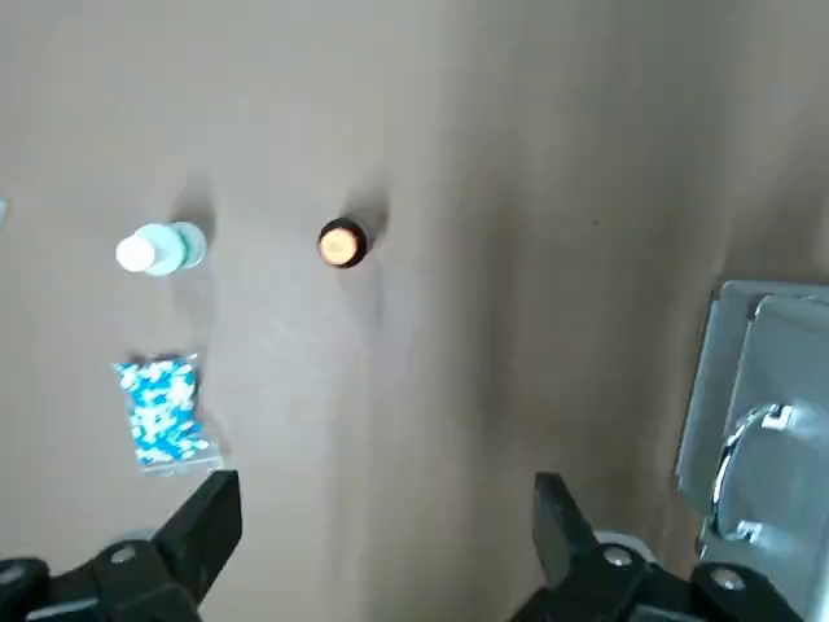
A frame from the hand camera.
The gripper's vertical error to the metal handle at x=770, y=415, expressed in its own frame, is 46 millimetres down.
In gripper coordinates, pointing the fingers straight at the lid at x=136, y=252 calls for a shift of 230 millimetres left and 72 millimetres up.
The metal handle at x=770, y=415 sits 336 millimetres from the gripper's fingertips.
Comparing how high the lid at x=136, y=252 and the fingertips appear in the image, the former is higher.
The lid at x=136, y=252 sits 360 millimetres from the gripper's fingertips.
